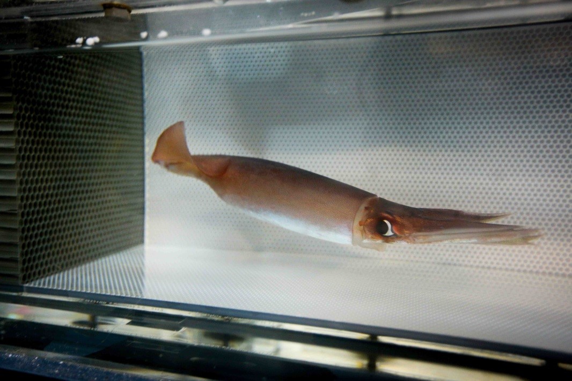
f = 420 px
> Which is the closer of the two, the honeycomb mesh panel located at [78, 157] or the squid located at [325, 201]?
squid
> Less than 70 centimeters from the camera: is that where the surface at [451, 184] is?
Yes.
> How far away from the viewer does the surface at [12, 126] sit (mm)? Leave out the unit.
310
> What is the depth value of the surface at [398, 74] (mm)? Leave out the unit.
322
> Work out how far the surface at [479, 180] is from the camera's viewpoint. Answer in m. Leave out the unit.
0.306
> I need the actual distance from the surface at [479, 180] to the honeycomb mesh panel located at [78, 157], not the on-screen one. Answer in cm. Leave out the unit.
33.1
